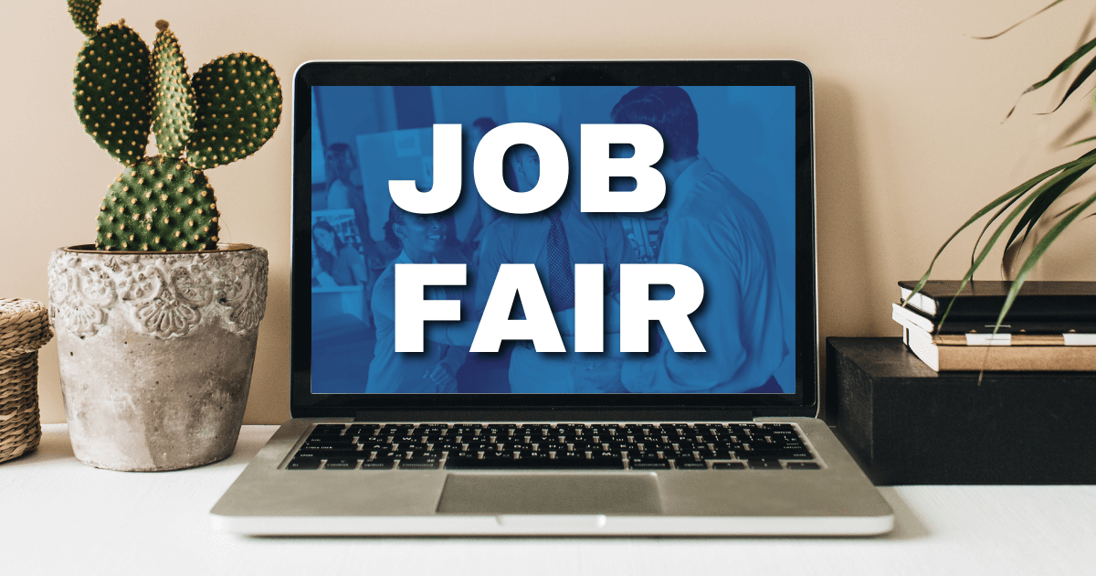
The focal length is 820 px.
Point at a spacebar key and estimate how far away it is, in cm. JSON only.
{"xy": [535, 464], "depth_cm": 41.6}
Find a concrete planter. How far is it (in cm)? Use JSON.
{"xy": [154, 351], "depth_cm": 43.1}
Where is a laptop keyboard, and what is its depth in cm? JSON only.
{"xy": [553, 445], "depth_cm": 43.9}
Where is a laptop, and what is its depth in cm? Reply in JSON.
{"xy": [552, 307], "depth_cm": 51.3}
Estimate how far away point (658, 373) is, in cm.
51.2
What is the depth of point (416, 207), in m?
0.512
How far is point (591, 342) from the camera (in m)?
0.513
